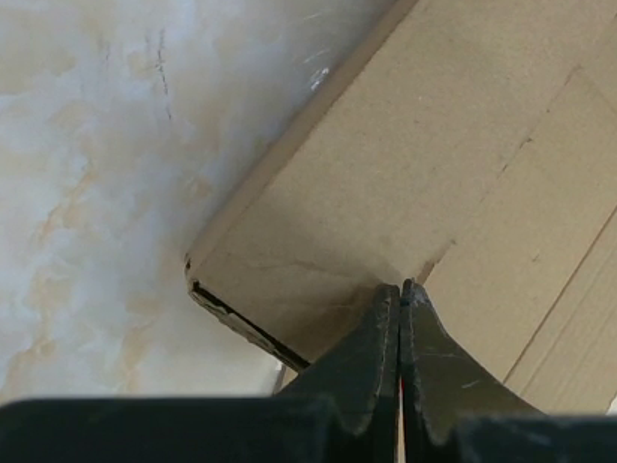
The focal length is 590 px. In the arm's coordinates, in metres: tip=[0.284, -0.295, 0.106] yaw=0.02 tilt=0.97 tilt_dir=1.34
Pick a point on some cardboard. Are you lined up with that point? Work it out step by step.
Cardboard: pixel (473, 159)
Going straight down, the gripper lands at: (328, 283)
Gap right in the picture ≈ 0.020 m
Gap up in the picture ≈ 0.037 m
Picture right, in the arm's axes = (cos(yaw), sin(yaw)) = (cos(0.02), sin(0.02)) = (1.000, 0.020)
Picture up, in the arm's axes = (-sin(yaw), cos(yaw)) = (-0.020, 1.000)
Move = gap right × picture right + gap up × picture up = 0.020 × (1.000, 0.020) + 0.037 × (-0.020, 1.000) = (0.019, 0.037) m
New position = tip + move = (0.284, -0.295) + (0.019, 0.037) = (0.303, -0.258) m
Distance to move = √(0.019² + 0.037²) = 0.042 m
Lined up (within 0.02 m)? 0.042 ≥ 0.02, so no
